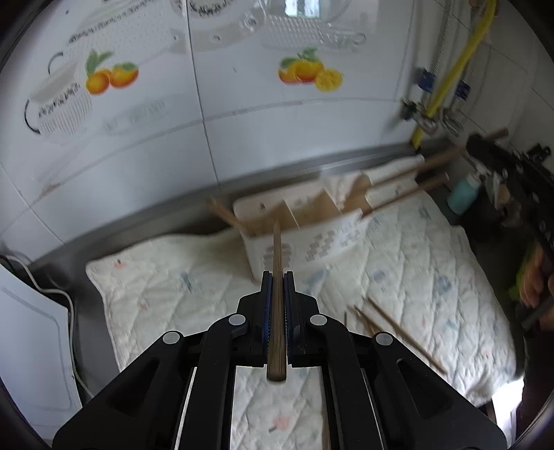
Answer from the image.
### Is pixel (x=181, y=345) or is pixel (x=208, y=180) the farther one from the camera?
Pixel (x=208, y=180).

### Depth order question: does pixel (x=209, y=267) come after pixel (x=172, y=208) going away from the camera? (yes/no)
Yes.

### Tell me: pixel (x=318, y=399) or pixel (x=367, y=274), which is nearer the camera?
Pixel (x=318, y=399).

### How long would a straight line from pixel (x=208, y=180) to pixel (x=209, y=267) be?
0.149 metres.

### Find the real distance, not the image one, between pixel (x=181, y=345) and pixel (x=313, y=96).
0.307 metres.

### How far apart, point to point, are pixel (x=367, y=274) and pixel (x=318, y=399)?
0.228 metres.

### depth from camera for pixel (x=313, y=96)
0.258 metres.

